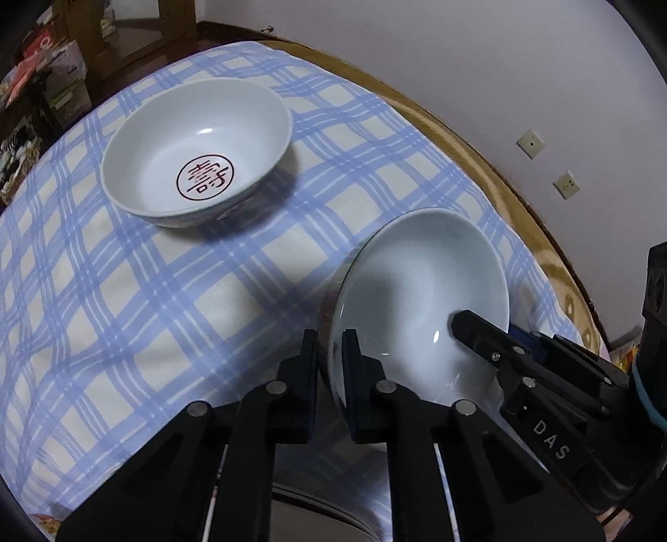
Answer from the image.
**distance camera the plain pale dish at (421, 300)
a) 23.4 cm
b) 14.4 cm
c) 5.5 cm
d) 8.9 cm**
b)

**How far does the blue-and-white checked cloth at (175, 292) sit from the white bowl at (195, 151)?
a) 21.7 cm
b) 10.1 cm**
b)

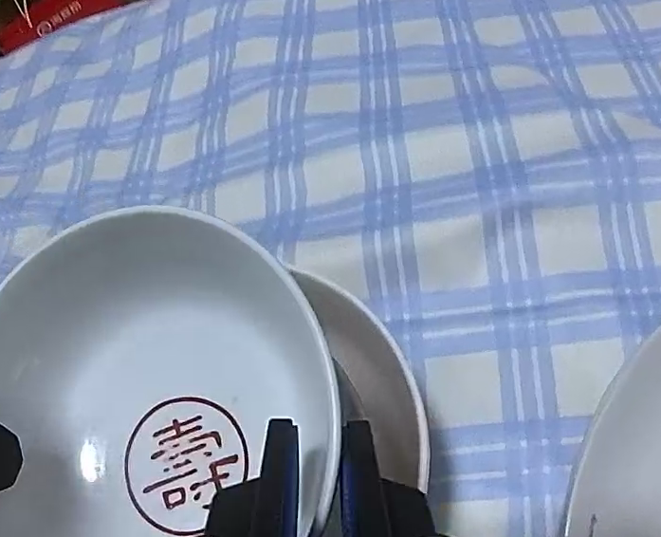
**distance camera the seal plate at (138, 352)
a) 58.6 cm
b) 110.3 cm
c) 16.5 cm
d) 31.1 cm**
c)

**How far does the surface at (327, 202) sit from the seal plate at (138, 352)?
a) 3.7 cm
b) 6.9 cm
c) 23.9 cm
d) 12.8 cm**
d)

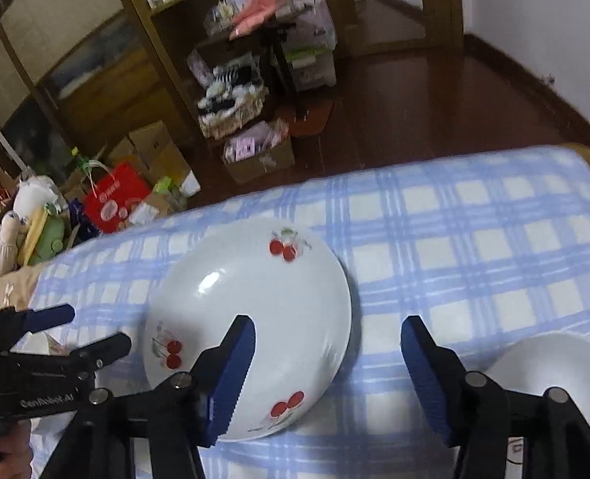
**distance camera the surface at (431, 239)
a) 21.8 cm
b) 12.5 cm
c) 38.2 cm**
a)

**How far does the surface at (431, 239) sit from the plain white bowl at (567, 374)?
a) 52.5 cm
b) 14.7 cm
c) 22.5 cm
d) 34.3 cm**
b)

